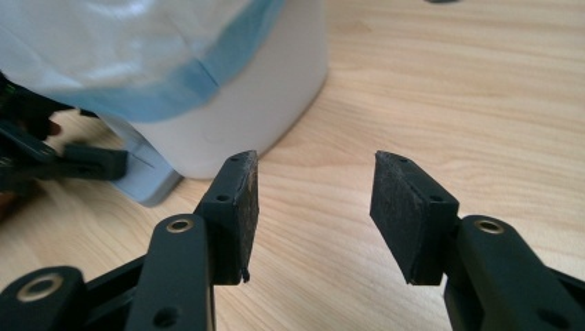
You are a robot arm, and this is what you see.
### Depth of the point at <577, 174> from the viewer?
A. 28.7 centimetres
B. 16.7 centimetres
B

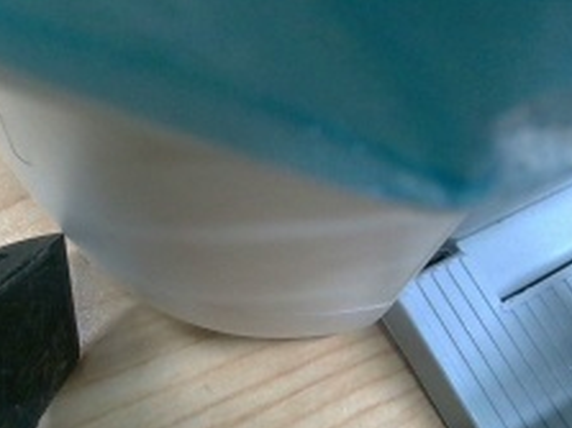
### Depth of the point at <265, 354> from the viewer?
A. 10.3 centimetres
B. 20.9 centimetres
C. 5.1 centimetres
A

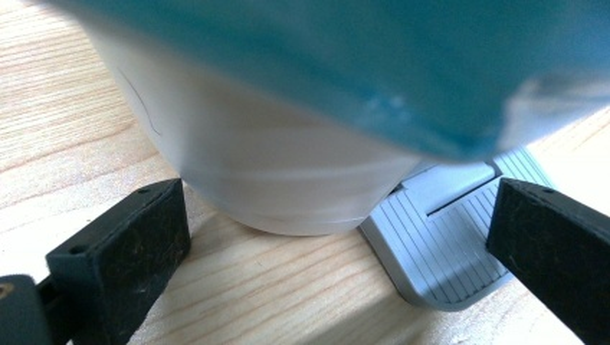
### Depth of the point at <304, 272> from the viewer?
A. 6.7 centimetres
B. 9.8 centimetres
B

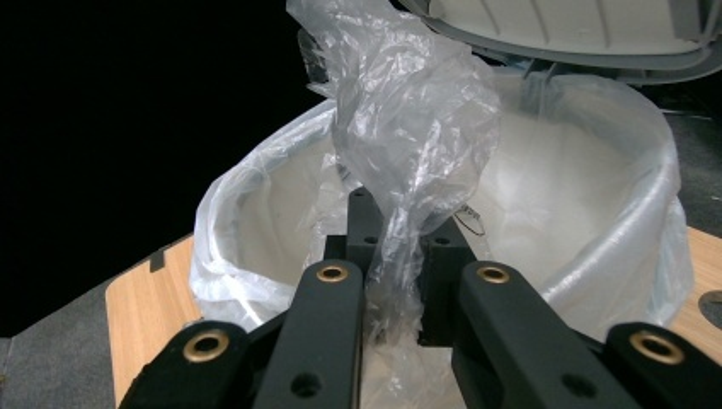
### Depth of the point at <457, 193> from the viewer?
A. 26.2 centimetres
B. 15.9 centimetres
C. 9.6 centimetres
C

